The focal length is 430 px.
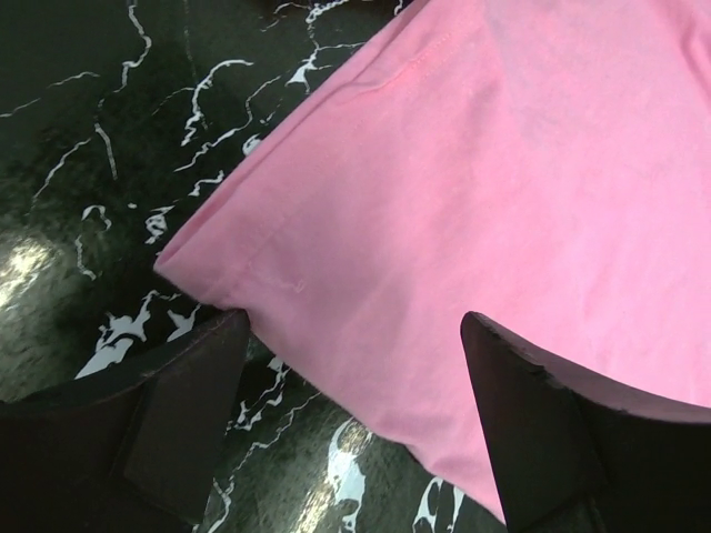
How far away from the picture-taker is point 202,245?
14.6 cm

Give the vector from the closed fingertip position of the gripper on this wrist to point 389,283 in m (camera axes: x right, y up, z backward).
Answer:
(0.015, 0.014, -0.030)

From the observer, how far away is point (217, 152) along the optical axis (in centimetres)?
15.0

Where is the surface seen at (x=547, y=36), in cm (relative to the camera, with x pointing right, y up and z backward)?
(10.2, 12.5, -22.9)

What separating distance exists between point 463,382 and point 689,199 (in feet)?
0.747

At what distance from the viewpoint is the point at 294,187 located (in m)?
0.162

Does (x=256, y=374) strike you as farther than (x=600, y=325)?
No

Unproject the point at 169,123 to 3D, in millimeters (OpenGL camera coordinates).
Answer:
(-62, 49, -143)

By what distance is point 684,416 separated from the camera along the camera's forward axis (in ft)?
0.199

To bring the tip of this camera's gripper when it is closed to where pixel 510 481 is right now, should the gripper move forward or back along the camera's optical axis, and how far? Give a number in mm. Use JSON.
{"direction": "back", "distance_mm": 45}

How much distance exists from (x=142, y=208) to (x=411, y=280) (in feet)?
0.348

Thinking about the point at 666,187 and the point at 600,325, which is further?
the point at 666,187

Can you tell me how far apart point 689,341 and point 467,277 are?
0.201m

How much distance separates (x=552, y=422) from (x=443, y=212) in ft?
0.407

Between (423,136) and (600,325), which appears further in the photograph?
(600,325)

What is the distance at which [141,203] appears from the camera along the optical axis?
13.9 centimetres

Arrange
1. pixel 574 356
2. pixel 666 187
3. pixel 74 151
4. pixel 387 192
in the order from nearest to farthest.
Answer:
pixel 74 151 → pixel 387 192 → pixel 574 356 → pixel 666 187

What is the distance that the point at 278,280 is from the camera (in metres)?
0.158

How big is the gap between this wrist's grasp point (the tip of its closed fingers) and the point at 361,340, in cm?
2.5

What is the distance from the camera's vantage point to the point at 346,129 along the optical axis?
171mm

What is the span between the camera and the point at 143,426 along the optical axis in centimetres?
8.1

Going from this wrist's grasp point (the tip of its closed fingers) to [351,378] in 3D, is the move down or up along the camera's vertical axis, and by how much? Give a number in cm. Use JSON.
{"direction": "down", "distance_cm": 2.3}

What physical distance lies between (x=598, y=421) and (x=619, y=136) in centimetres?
24.8

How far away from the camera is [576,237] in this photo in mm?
236

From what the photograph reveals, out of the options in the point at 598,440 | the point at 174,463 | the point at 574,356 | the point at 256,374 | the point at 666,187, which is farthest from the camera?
the point at 666,187

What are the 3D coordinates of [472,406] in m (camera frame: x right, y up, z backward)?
(0.053, -0.063, -0.198)

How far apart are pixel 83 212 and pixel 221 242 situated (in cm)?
4.2
